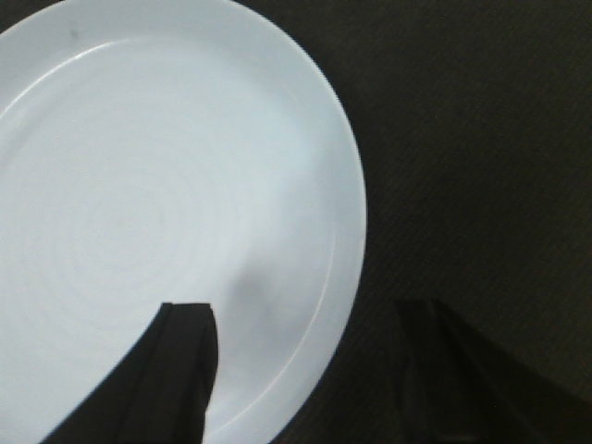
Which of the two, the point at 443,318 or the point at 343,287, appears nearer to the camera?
the point at 443,318

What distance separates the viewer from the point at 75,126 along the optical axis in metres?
0.19

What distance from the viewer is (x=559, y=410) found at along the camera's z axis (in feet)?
0.22

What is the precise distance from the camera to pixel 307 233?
16.5 centimetres

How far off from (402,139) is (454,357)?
10.5 cm

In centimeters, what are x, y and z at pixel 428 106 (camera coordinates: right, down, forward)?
(5.1, -3.8, 17.6)

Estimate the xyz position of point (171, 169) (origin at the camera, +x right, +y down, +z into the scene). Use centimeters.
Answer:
(-4.8, -1.5, 18.1)

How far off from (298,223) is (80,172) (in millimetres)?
93

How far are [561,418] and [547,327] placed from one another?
102mm

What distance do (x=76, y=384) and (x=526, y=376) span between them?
150 millimetres

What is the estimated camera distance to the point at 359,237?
149mm

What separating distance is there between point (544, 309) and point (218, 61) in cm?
15.1

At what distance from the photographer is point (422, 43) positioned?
0.597ft

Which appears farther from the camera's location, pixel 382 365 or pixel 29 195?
pixel 29 195

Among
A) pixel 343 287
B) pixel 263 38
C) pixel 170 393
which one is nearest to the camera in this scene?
pixel 170 393

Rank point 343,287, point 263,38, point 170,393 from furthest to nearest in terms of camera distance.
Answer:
point 263,38
point 343,287
point 170,393

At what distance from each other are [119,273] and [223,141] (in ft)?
0.21

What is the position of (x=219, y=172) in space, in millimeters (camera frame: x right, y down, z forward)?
(-29, -13, 178)

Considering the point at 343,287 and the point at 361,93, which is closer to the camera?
the point at 343,287

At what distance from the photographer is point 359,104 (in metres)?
0.18

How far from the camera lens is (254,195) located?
0.565 ft

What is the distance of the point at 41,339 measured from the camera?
0.17 meters

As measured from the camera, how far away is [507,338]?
155mm
